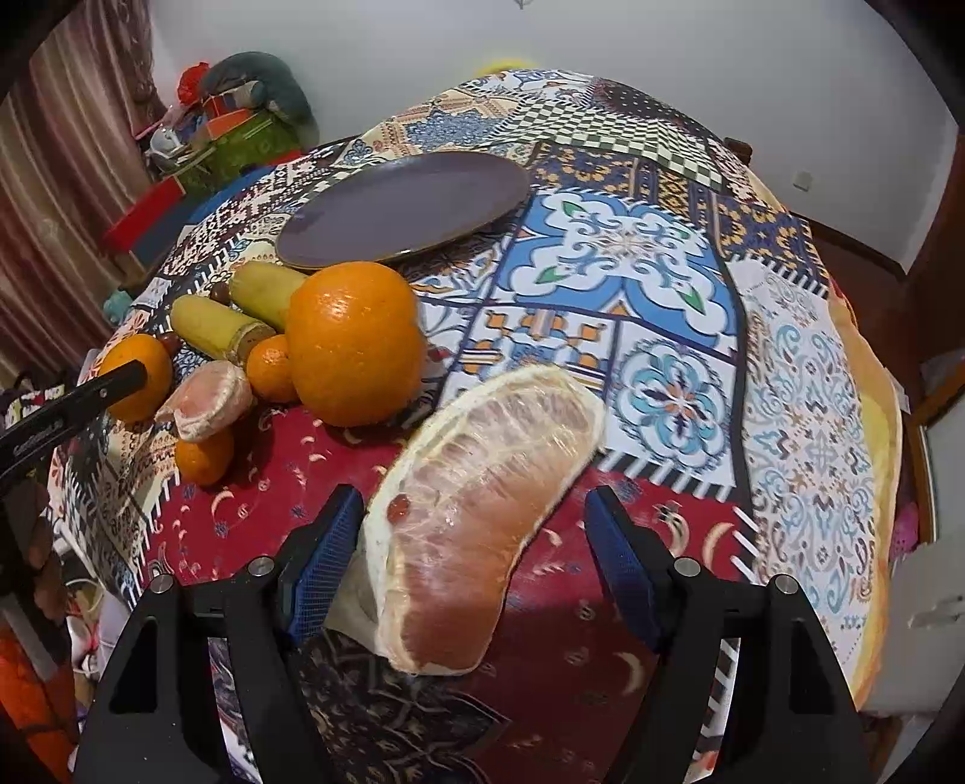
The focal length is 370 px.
Prompt: How far is the dark purple plate from me, looking through this camera? In centimeters, please. Digits only.
Response: 25.6

Prompt: What's the minimum gripper opening that fits around the big pomelo segment? In centimeters, please. Digits only.
Response: 4.8

Prompt: How far away does the big pomelo segment sit from the point where this was shot? In centimeters, please. Digits only.
Response: 10.7

